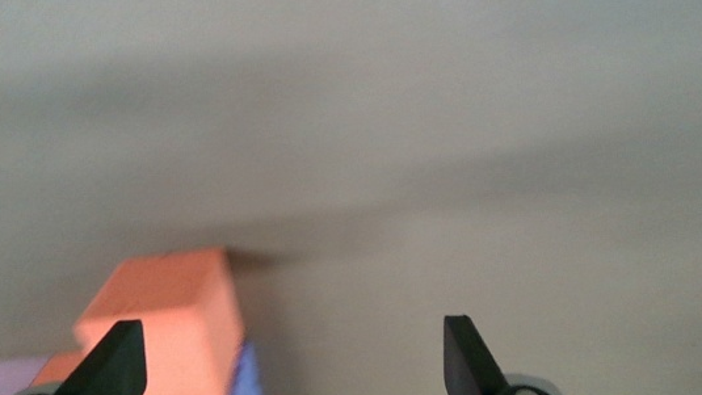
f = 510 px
### Is the orange block at 183,297 farther from the right or left edge of the photo?
Right

### Right or left: which direction should I push the orange block at 183,297 to widen its gap from the photo's centre line?
Left

